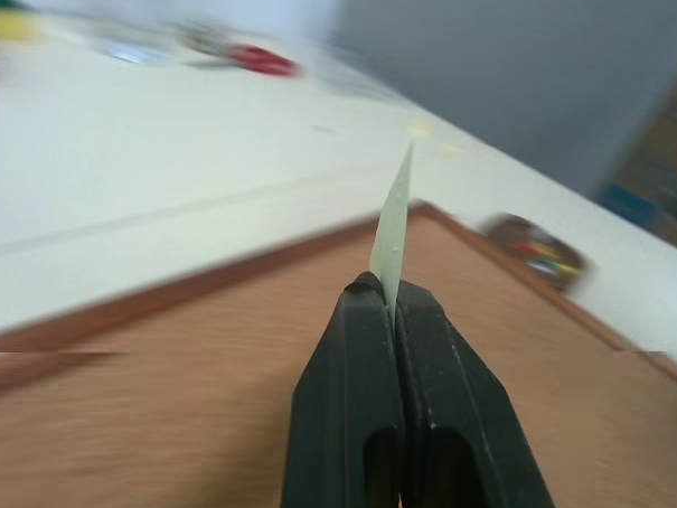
camera range to the surface at (x=96, y=332): 0.188 meters
the dark tray near (x=536, y=248) observed depth: 0.375 meters
the surface at (x=565, y=267) distance from viewpoint: 0.359 meters
the surface at (x=227, y=49) distance from lens: 0.619 meters
true distance the dark tray near (x=536, y=248) to the surface at (x=565, y=267): 0.028 meters
farther one between the surface at (x=530, y=312) and the surface at (x=103, y=346): The surface at (x=530, y=312)
